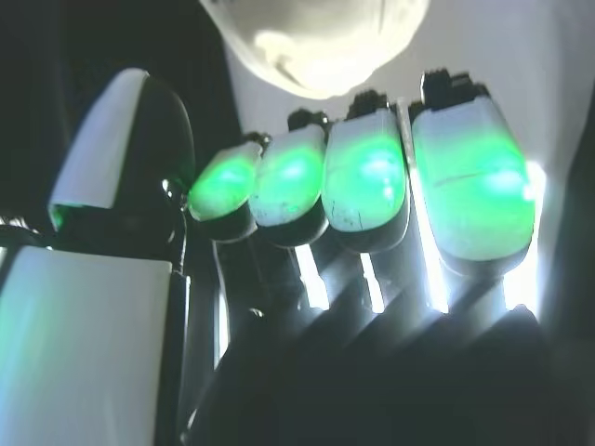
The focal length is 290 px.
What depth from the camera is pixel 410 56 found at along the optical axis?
47.2 cm

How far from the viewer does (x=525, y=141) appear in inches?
18.70
